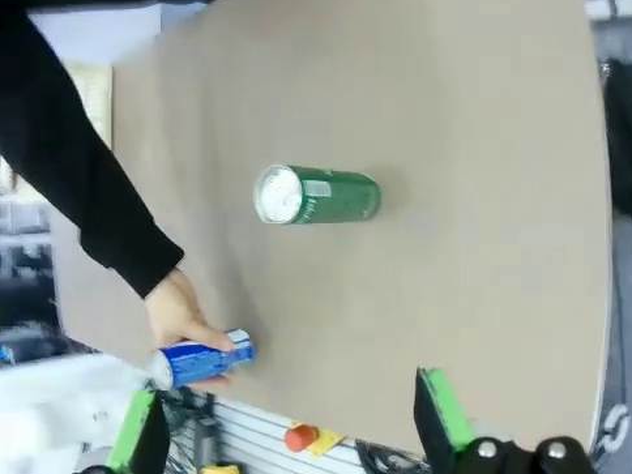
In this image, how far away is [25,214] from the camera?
11.876 ft

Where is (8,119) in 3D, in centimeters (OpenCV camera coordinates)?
(-34.0, -13.1, 43.7)

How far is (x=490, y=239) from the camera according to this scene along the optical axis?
0.417m

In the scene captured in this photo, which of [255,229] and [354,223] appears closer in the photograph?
[354,223]

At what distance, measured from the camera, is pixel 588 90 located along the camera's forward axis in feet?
1.136

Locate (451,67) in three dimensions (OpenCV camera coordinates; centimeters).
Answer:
(13.2, -16.3, 42.5)

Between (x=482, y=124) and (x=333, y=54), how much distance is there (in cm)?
19.7

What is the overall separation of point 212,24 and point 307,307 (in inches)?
17.03

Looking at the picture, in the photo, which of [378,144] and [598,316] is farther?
[378,144]

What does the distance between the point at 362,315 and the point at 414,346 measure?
70 millimetres

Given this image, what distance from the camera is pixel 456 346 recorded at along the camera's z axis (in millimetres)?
444

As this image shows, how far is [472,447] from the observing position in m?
0.120

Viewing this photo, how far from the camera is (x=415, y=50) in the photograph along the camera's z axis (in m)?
0.448

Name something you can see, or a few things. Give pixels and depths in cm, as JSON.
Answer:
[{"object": "blue can", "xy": [200, 359], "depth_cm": 56.0}, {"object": "green can", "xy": [317, 196], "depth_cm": 40.2}]

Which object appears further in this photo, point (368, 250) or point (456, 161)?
point (368, 250)

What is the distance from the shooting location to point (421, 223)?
46.2 cm

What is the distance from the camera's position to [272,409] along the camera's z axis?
618 millimetres

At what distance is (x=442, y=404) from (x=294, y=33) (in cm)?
51.0
